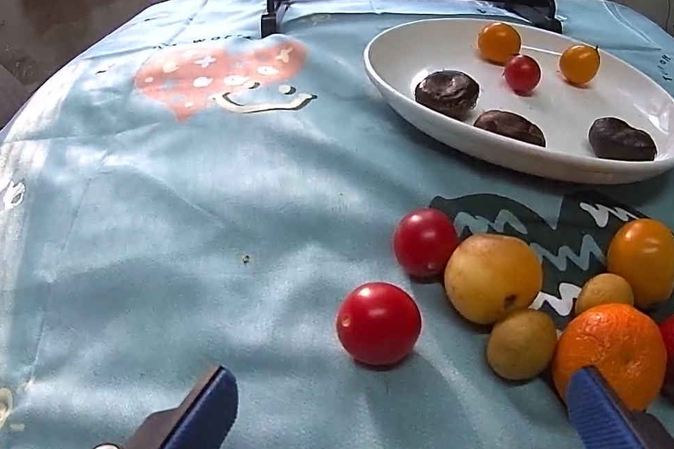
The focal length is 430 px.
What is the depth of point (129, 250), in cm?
18.4
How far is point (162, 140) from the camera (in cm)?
25.0
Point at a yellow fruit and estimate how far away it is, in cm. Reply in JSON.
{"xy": [490, 276], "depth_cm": 15.9}
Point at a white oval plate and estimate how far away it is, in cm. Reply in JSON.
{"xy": [410, 51], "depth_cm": 33.2}
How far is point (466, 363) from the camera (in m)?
0.16
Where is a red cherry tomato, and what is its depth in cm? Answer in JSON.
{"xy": [379, 317], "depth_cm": 14.5}
